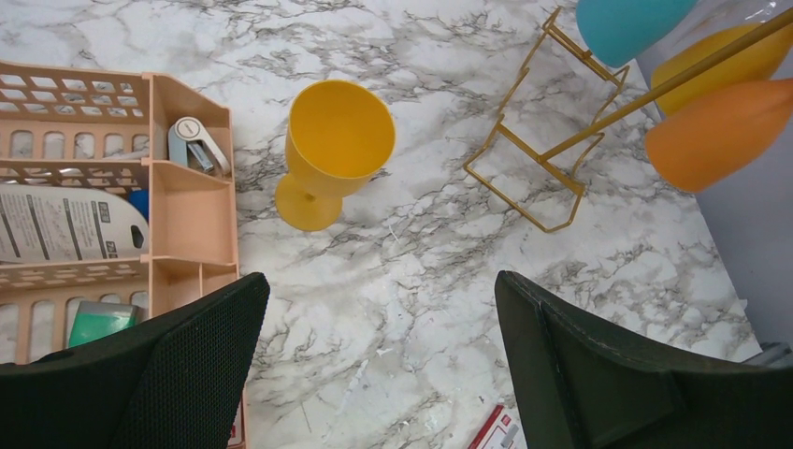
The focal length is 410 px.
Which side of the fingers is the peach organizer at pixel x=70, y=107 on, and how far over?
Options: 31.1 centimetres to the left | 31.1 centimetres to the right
31.1 centimetres to the left
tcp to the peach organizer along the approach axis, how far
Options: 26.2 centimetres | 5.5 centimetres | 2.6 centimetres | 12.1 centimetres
26.2 centimetres
